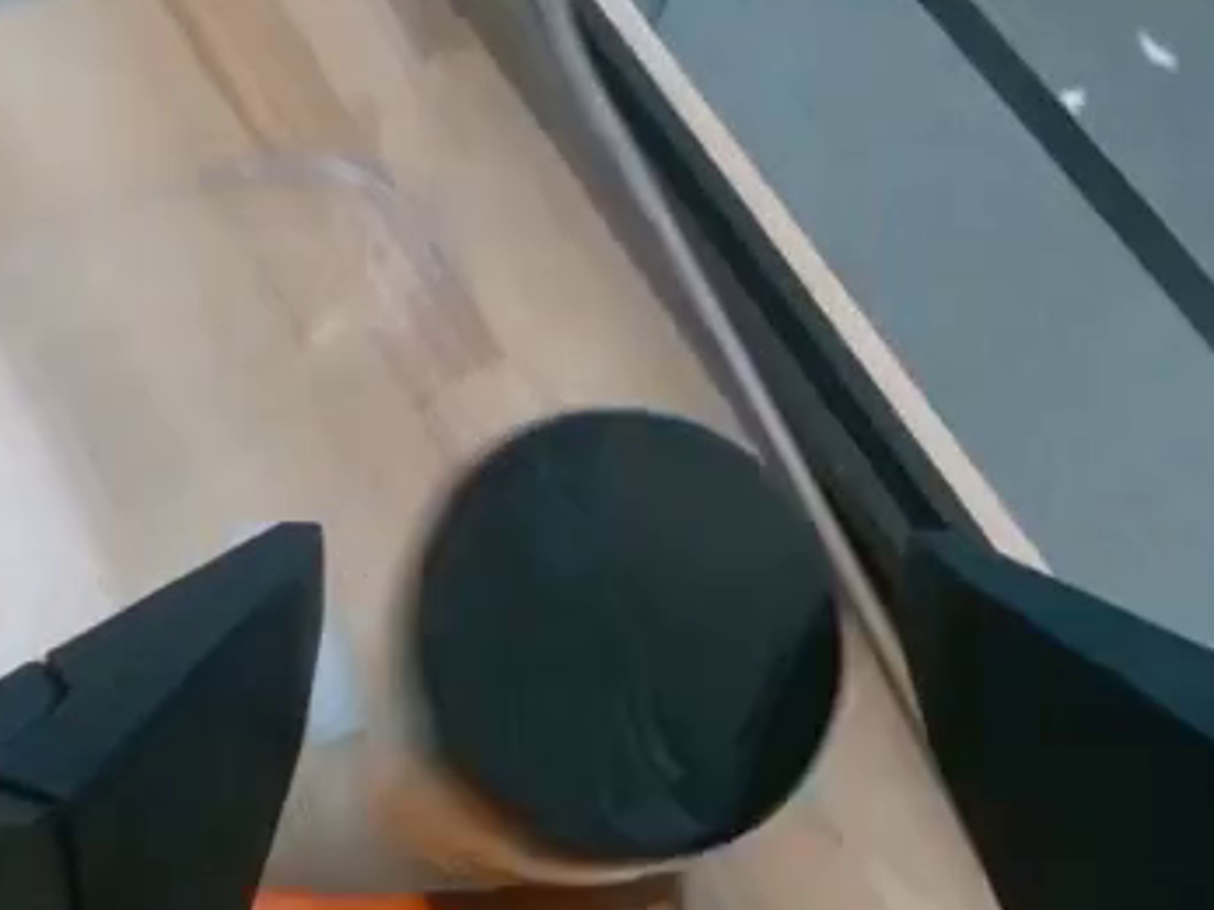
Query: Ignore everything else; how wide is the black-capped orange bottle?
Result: That'd be about 44 mm.
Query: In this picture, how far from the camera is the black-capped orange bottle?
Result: That's 108 mm.
